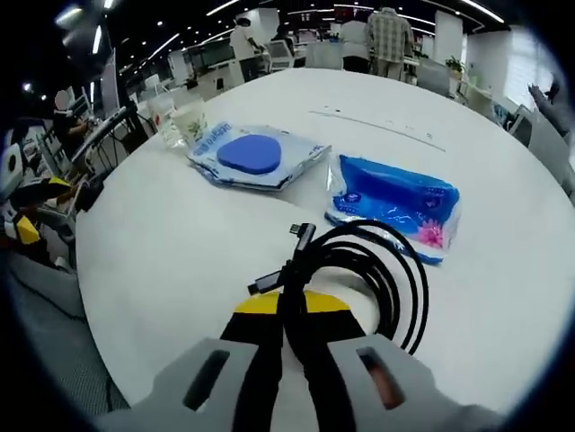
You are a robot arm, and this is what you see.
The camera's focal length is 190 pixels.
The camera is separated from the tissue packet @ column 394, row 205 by 17.2 cm.
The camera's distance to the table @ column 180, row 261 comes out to 17.3 cm.
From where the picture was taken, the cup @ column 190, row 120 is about 27.6 cm away.
